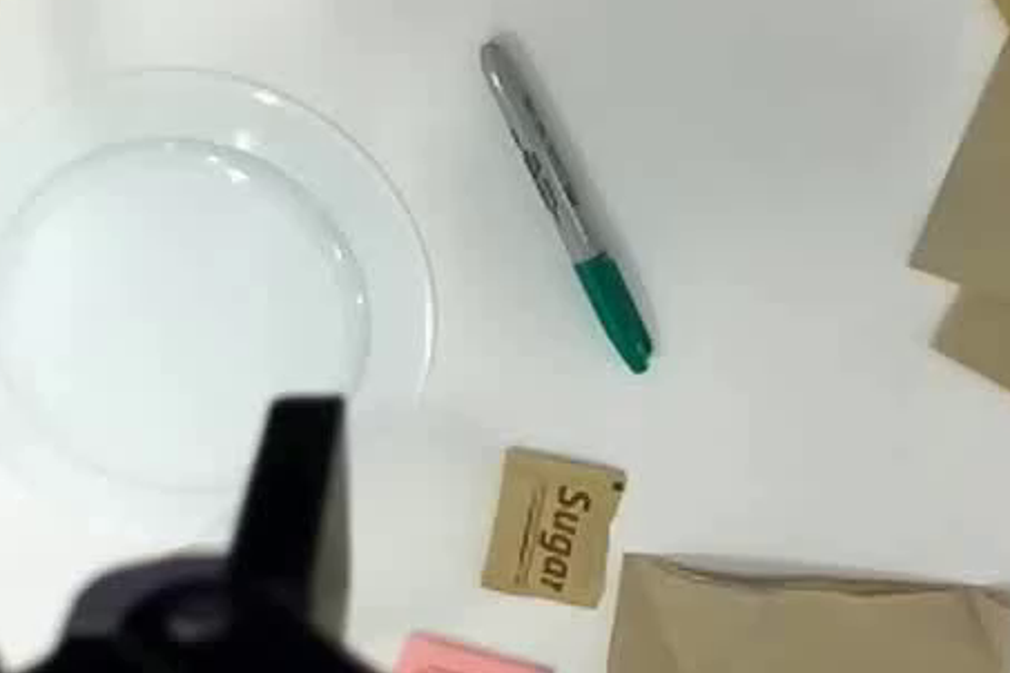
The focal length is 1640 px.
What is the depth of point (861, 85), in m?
0.581
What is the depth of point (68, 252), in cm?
60.5
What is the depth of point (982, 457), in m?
0.632
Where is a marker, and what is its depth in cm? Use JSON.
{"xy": [607, 293], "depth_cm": 59.7}
